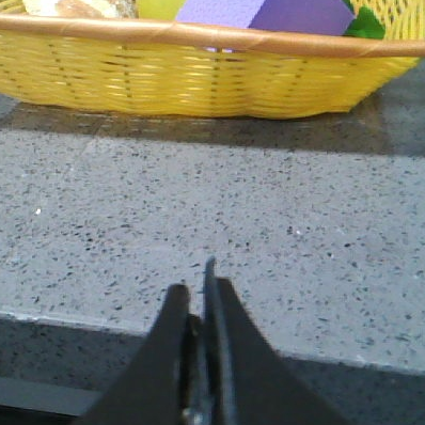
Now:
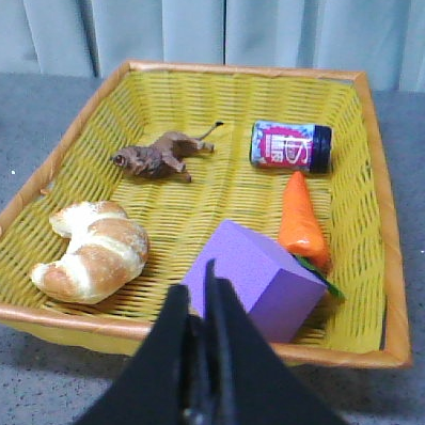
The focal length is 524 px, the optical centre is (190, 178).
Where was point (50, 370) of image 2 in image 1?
[17, 127]
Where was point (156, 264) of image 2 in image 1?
hidden
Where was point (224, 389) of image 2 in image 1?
on the gripper
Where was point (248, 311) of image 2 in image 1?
[257, 6]
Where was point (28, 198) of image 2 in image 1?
out of view
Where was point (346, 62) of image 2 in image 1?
out of view
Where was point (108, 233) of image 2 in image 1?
out of view
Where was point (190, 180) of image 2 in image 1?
hidden
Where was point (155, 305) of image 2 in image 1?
[145, 78]
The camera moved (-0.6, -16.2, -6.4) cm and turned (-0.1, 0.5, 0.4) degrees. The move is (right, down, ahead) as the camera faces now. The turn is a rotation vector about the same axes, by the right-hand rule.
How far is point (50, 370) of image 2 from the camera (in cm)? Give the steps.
Same point in image 1: (17, 127)
Lens distortion: small
With the camera's turn undone = (17, 127) rotated by (0.1, -0.5, -0.4) degrees = (12, 127)
Shift in y = 127 − 370 = -243 px
Pixels from centre = 127 − 178 = -51 px
Depth = (focal length × move down − pixels from centre × move ahead) / shift = (524 × (-16.2) − (-51) × (-6.4)) / (-243) = (-8488.8 − 326.4) / (-243) = -8815.2 / (-243) = 36.3 cm
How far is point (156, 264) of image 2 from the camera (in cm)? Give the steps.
Same point in image 1: hidden, so can't triangulate
Estimated depth ≈ 44.1 cm
